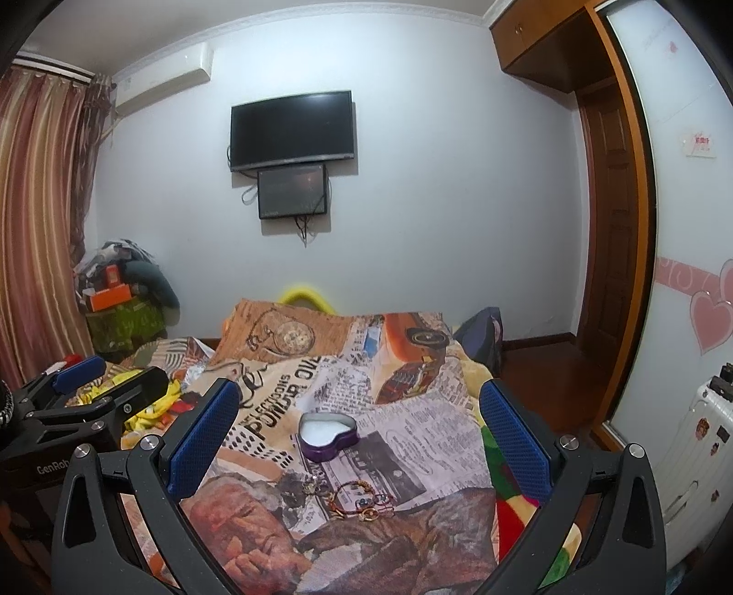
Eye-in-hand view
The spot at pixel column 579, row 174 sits 58 in from the camera.
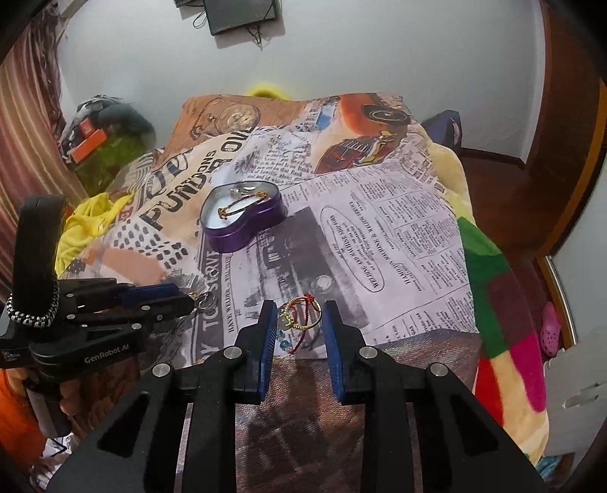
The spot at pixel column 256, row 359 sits 3 in from the camera.
